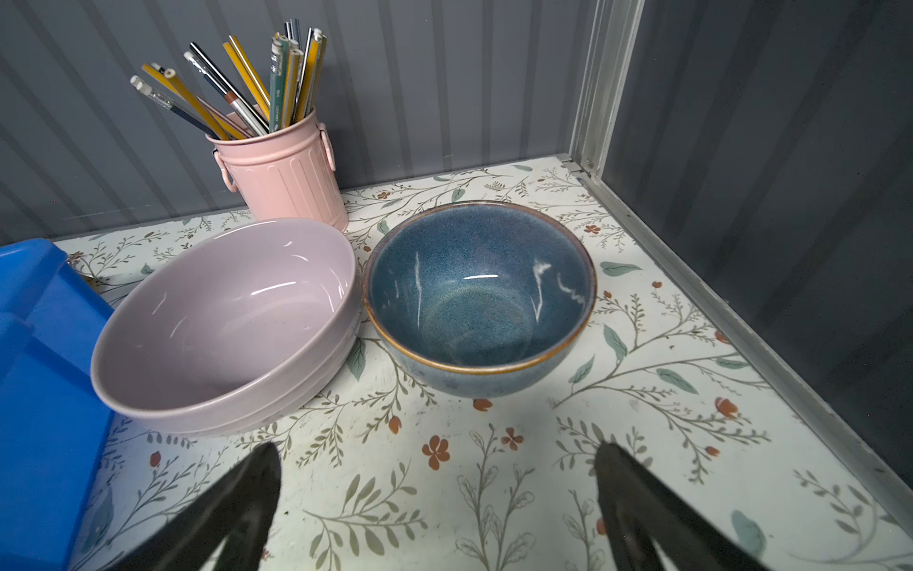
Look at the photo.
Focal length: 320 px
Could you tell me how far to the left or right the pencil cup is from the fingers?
left: 5.3 inches
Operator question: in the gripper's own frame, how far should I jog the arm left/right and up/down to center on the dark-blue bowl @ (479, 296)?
right: 1.4 inches and down: 1.7 inches
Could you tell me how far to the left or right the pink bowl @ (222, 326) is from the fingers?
left: 6.9 inches
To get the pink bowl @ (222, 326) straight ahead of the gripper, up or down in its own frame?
down
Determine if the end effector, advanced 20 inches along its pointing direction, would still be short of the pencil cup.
no
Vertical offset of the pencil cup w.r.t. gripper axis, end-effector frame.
up: 1.1 inches
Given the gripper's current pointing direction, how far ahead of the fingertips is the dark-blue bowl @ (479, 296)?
about 6.6 inches
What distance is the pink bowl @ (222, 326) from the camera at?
about 10.3 inches
